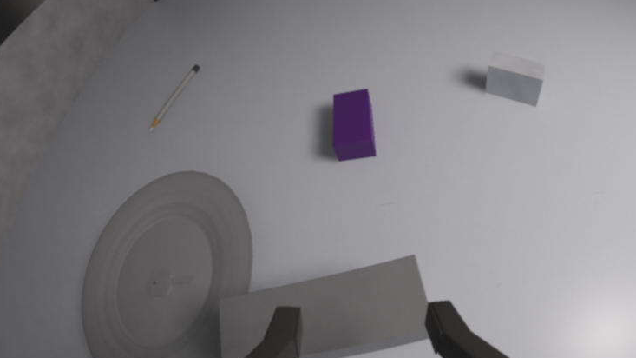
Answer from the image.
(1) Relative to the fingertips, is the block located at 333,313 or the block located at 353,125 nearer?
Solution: the block located at 333,313
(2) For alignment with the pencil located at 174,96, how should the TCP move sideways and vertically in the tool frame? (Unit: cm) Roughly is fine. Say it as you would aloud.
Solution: left twenty-three centimetres and up eight centimetres
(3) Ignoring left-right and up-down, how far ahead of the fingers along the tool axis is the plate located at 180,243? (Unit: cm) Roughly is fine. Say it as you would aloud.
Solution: sixteen centimetres
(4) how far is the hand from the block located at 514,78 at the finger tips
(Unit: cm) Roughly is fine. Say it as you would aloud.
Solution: twenty-six centimetres
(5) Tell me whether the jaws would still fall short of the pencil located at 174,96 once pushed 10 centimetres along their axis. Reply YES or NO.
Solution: YES
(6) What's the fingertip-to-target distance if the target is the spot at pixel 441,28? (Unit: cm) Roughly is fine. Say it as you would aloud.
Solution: thirty-seven centimetres
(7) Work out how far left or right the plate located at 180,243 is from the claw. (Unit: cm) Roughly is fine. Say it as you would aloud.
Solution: left fifteen centimetres
